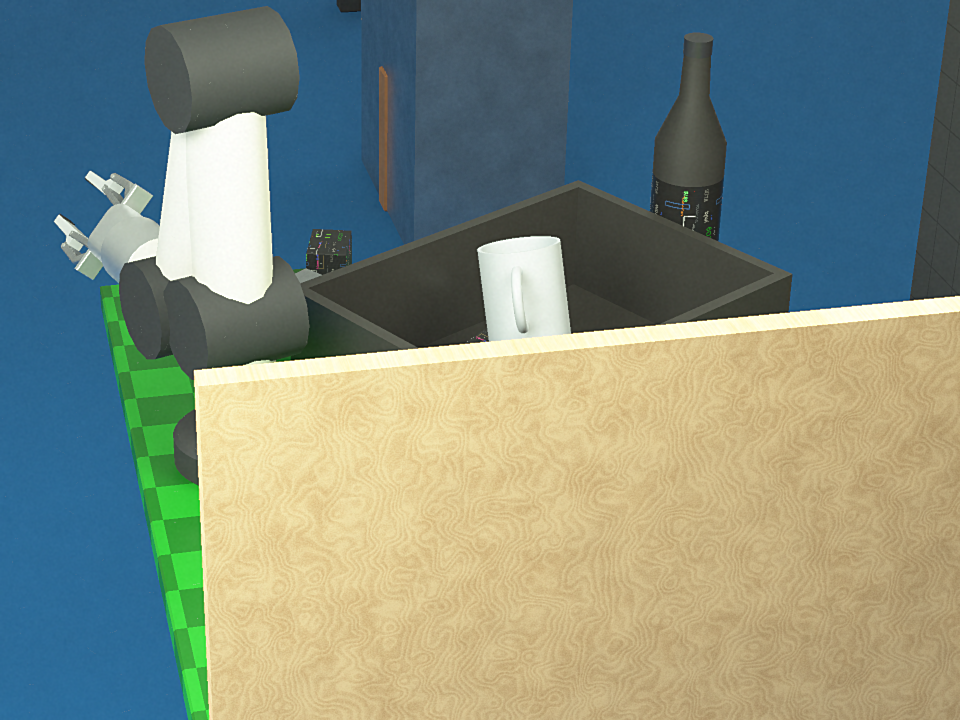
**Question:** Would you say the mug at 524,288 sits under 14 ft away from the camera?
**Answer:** Yes

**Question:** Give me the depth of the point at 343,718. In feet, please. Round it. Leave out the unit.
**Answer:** 5

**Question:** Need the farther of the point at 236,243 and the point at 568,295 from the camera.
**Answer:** point at 568,295

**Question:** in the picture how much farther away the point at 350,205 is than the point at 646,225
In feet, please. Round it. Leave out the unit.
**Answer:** 7

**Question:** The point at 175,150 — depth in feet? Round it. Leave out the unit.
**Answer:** 6

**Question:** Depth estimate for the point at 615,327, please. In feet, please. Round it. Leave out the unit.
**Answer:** 8

